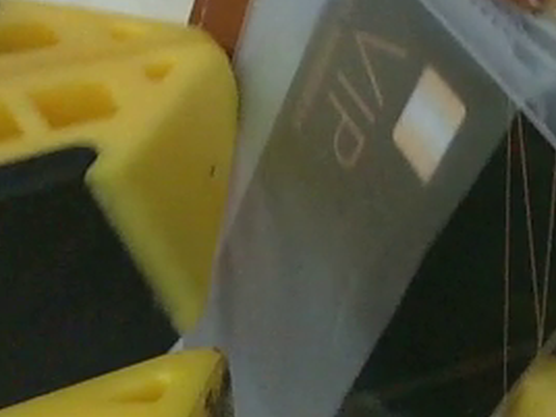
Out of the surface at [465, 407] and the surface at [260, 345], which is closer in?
The surface at [465, 407]
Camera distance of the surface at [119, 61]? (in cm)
12.1 cm
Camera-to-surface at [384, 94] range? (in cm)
10.4 cm
